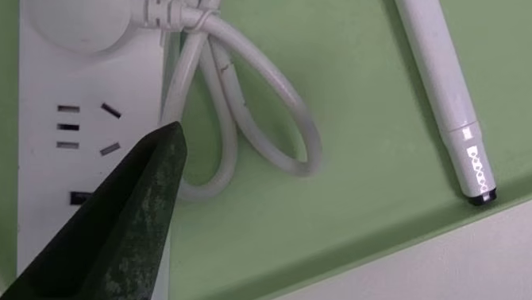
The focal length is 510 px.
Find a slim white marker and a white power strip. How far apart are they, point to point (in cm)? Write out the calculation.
Slim white marker: pixel (430, 48), depth ~ 21.0 cm
White power strip: pixel (82, 65), depth ~ 17.5 cm
Offset in the image plane ~ 12.7 cm
Depth offset = 21.0 - 17.5 = 3.5 cm
Distance = sqrt(offset in the image plane**2 + depth offset**2) = sqrt(12.7**2 + 3.5**2) = 13.2 cm
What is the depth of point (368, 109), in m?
0.224
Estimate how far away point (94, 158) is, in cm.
18.0
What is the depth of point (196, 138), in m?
0.215
